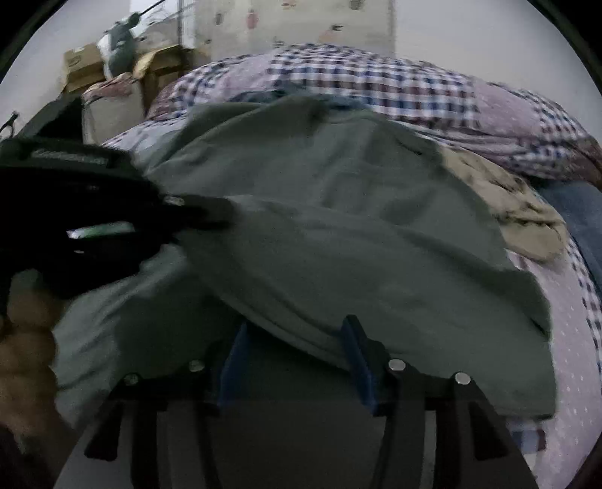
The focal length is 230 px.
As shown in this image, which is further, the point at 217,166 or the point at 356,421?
the point at 217,166

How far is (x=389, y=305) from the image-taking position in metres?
0.142

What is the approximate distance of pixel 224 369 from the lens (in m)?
0.076

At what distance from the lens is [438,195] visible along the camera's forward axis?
0.688ft

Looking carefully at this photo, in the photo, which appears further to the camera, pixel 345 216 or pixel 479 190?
pixel 479 190

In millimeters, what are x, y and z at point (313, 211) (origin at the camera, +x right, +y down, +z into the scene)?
(13, -39, 180)

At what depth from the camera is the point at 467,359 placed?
11.5 centimetres

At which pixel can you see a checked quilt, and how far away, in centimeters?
(376,83), 48.2 centimeters

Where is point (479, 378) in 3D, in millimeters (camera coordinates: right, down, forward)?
(122, 78, 104)

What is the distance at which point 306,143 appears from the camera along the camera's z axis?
240mm

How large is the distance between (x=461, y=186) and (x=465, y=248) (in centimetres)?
10.7

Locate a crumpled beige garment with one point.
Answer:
[527,218]

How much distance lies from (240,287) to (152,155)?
258 millimetres

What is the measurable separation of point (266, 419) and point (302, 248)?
0.109 metres

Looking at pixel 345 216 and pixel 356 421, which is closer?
pixel 356 421

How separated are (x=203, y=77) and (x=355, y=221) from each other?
921 millimetres

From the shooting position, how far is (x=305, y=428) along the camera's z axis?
0.092 meters

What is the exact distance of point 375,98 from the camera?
0.514 metres

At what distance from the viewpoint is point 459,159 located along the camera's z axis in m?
0.264
